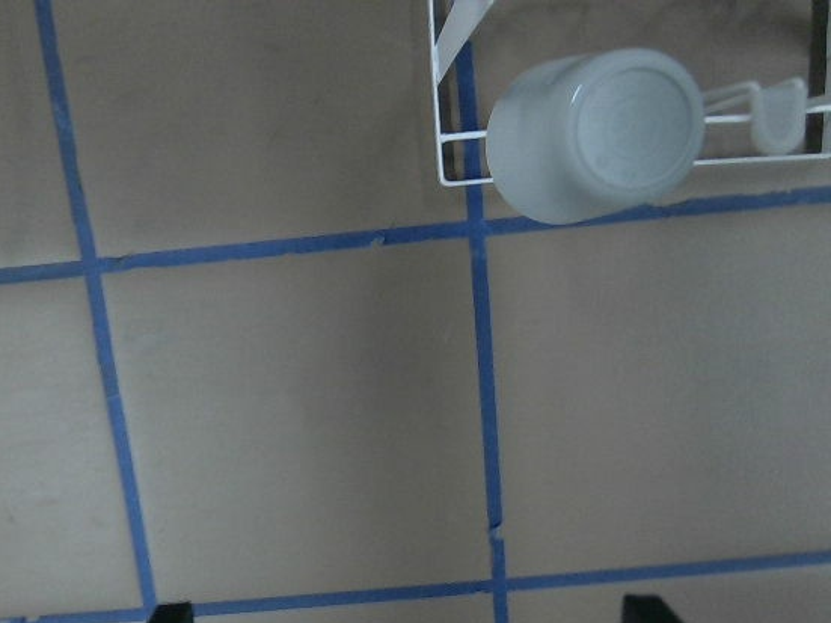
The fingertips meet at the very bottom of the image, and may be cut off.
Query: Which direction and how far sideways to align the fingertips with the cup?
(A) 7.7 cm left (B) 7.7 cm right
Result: B
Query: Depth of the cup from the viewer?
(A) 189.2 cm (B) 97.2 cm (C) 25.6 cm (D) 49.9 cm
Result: C
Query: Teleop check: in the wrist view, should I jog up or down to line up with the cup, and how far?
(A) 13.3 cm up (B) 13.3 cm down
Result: A
